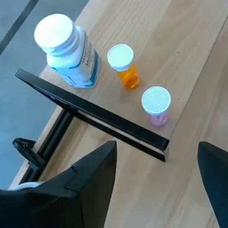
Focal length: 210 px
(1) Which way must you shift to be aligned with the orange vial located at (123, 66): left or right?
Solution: left
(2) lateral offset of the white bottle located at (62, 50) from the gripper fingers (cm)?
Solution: left 8.8 cm
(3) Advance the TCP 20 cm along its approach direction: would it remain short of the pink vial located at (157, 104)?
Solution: no
